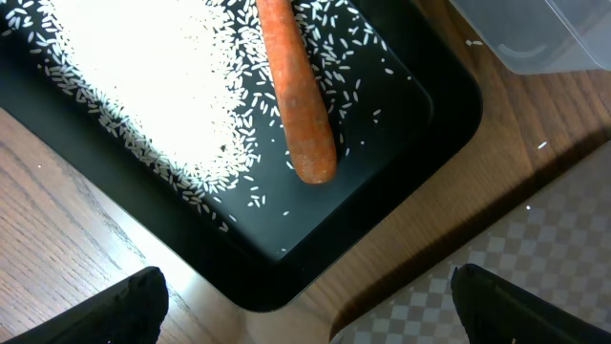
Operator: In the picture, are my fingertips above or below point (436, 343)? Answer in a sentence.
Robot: The fingertips appear above point (436, 343) in the picture.
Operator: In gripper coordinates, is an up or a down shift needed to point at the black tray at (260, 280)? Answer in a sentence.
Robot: For pointing at the black tray at (260, 280), the required vertical shift in gripper coordinates is down.
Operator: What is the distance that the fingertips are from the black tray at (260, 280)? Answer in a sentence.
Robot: The distance separating the black tray at (260, 280) from the fingertips is 0.130 meters.
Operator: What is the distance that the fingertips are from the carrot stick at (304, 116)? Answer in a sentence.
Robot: The distance separating the carrot stick from the fingertips is 0.107 meters.
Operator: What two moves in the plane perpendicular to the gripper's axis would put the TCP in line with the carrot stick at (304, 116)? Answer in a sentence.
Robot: The sideways and vertical offset from the gripper's axis to the carrot stick at (304, 116) is 0.002 meters to the left and 0.023 meters up.
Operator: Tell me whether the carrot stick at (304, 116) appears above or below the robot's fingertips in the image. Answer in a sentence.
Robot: In the image, the carrot stick at (304, 116) is above the robot's fingertips.
